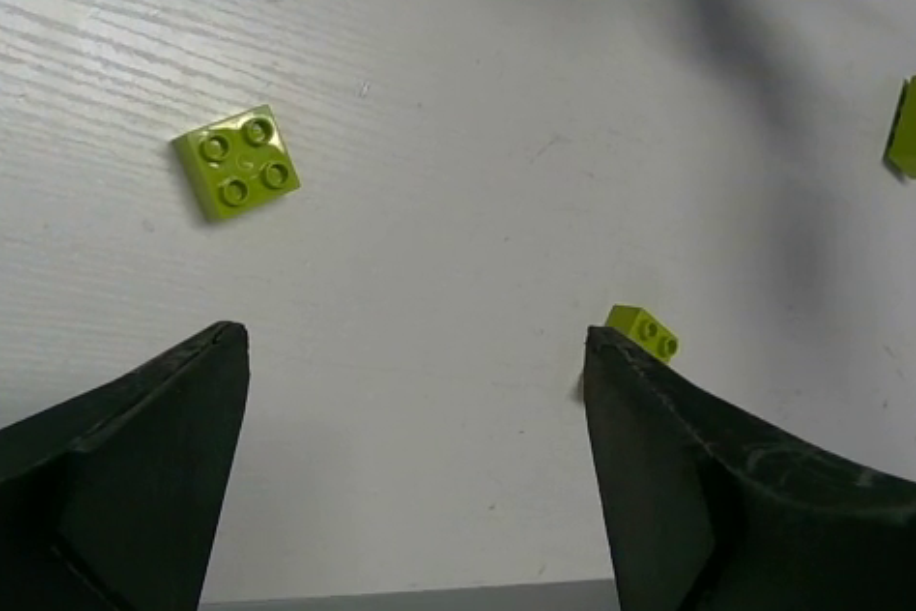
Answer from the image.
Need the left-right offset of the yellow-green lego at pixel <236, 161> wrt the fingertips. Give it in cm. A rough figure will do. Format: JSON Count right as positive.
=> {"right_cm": -7}
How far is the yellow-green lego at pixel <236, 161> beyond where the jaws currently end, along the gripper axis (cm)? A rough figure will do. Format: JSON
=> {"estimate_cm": 11}
